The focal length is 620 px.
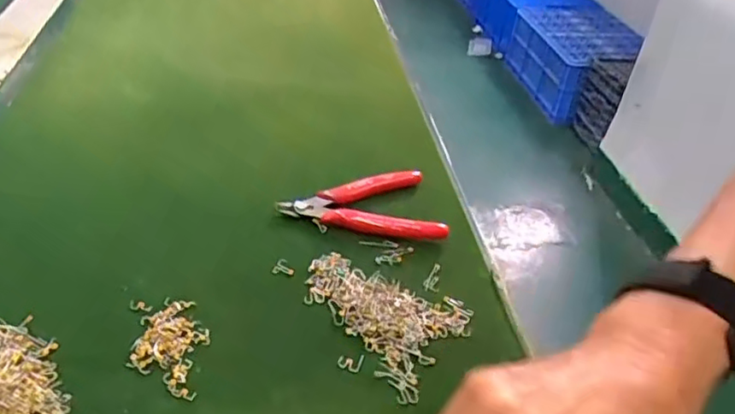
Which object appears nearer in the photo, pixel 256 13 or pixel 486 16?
pixel 256 13

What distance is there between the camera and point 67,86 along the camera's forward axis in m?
0.563

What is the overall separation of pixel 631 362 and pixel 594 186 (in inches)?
65.71

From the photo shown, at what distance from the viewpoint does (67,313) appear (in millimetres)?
355

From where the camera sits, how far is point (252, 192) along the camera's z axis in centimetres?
46.4

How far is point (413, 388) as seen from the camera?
0.347 metres

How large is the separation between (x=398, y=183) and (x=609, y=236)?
1311mm

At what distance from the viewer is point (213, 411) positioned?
32.0cm

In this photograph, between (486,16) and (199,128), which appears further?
(486,16)

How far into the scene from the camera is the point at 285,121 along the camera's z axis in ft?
1.929

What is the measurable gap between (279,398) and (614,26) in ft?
7.511

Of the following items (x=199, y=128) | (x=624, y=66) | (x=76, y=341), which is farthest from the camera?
(x=624, y=66)

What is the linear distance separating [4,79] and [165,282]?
31.4cm

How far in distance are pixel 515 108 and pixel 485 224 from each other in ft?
2.448

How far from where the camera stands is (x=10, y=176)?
0.430 m

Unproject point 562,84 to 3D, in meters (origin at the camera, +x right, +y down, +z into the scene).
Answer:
(0.669, -0.420, 2.107)

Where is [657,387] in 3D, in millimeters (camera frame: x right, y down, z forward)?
(115, 72, 244)

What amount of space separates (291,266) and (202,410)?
0.118m

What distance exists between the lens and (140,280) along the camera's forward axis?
0.381m

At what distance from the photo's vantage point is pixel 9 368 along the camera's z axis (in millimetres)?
308

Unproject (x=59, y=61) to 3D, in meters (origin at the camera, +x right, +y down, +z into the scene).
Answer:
(-0.301, -0.142, 0.601)

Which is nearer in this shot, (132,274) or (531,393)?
(531,393)

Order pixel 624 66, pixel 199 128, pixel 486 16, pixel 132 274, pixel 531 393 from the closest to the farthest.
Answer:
pixel 531 393
pixel 132 274
pixel 199 128
pixel 624 66
pixel 486 16
